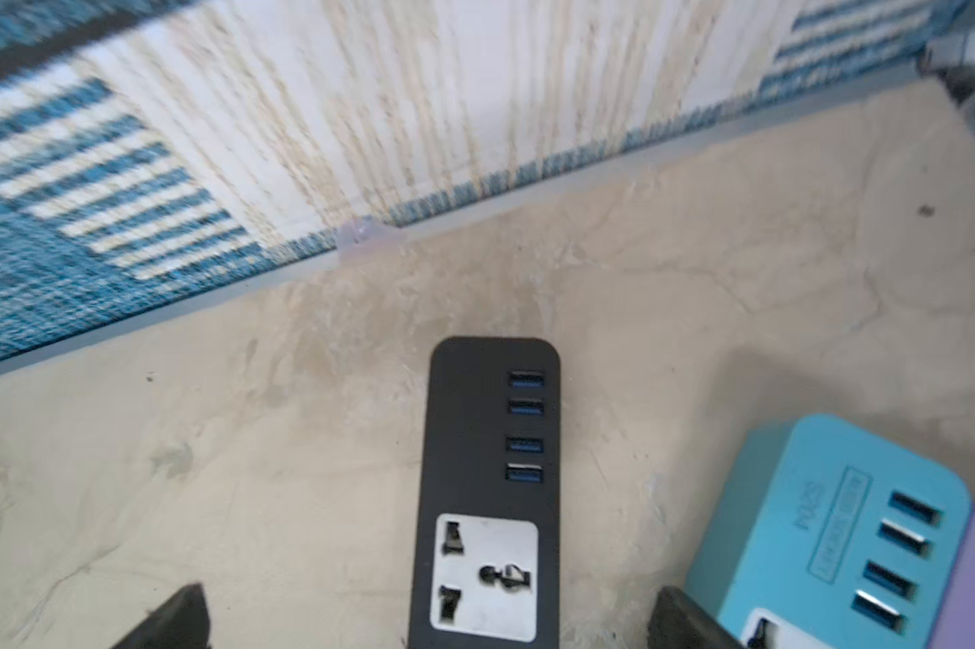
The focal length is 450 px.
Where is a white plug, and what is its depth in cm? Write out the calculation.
Pixel: (484, 595)
Endpoints: (432, 573), (538, 581)
Apparent span = √((538 - 432)² + (581 - 573)²) = 106 px
True span ≈ 3.6 cm
Depth = focal length × true span / apparent span = 450 × 3.6 / 106 = 15.3 cm
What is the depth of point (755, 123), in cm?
20.2
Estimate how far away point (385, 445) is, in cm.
20.0
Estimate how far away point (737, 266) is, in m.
0.19
